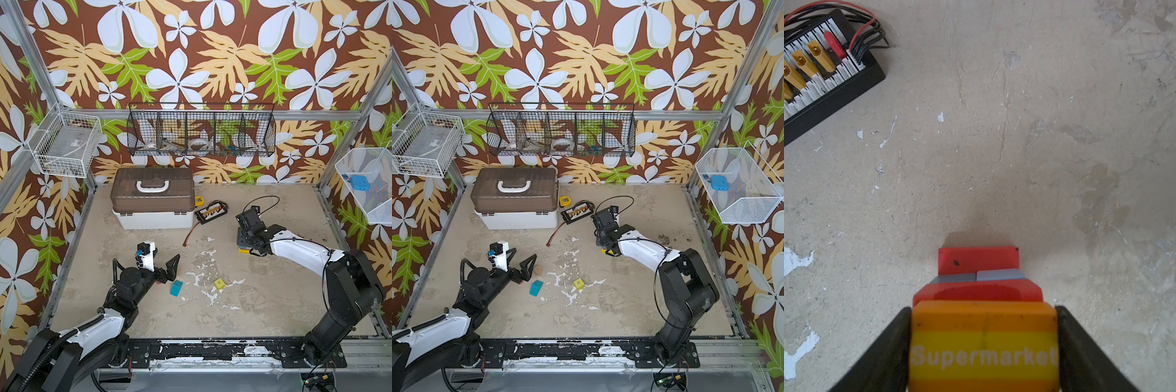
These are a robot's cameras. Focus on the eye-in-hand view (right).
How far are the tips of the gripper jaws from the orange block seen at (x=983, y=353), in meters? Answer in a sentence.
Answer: The straight-line distance between the gripper tips and the orange block seen at (x=983, y=353) is 0.014 m.
